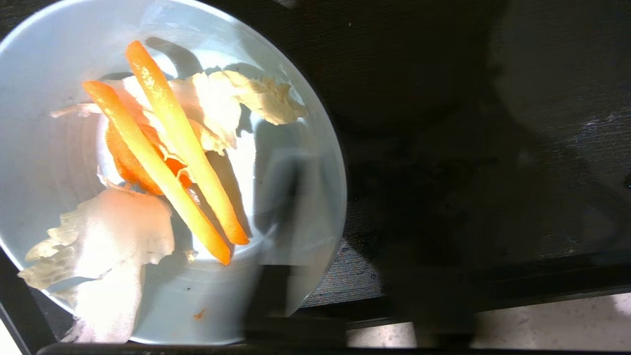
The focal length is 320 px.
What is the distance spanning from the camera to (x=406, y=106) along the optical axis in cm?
15.0

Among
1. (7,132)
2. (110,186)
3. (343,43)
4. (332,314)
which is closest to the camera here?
(7,132)

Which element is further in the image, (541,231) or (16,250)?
(541,231)

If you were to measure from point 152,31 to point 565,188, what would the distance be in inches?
7.57

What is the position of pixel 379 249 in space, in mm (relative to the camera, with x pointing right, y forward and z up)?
(33, 170, -38)

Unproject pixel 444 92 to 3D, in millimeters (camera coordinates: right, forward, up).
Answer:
(59, 147, 40)

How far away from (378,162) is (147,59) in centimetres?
10.6

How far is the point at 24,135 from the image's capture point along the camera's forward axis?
102 millimetres

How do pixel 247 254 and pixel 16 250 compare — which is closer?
pixel 16 250

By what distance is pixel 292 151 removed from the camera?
0.405 ft

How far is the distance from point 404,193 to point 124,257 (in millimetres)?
124

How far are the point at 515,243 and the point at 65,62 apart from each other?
0.680ft

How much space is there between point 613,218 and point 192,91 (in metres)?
0.207

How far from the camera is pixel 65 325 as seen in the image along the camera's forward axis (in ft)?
0.597

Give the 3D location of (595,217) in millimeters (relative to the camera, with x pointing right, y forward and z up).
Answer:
(141, 161, -20)

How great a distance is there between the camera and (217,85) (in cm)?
11.3

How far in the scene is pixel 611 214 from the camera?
16.0 centimetres

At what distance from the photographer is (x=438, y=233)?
0.545ft

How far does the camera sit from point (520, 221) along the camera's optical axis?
6.42 inches

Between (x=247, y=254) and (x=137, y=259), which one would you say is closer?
(x=137, y=259)

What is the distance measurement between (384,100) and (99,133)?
120 mm

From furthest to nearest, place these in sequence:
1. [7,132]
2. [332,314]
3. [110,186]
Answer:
1. [332,314]
2. [110,186]
3. [7,132]

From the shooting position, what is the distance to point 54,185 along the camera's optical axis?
0.111 m
